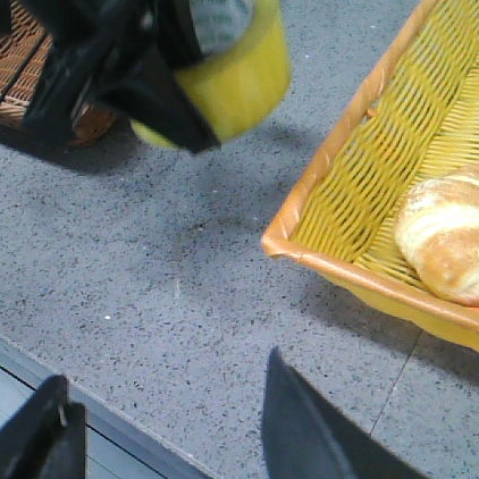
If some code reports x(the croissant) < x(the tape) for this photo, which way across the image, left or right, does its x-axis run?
left
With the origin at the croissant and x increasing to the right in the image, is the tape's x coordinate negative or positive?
negative
